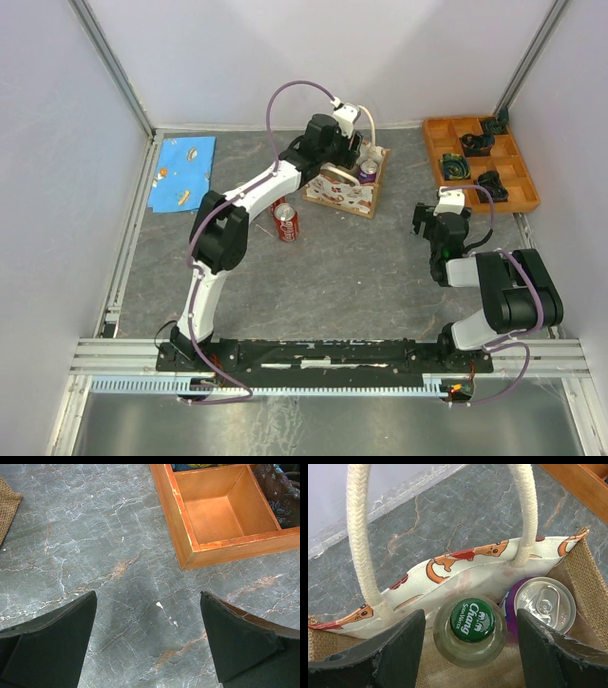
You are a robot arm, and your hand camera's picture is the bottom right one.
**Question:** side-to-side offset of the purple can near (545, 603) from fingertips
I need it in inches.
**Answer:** Right by 2.5 inches.

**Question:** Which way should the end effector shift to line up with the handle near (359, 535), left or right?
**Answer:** Left.

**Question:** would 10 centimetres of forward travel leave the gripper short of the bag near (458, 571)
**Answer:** No.

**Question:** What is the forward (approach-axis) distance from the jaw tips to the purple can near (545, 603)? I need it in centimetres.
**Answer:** 2.8 centimetres.

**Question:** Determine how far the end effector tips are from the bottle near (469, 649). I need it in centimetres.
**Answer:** 2.8 centimetres.

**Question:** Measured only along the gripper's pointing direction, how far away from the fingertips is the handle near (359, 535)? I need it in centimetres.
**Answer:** 1.3 centimetres.

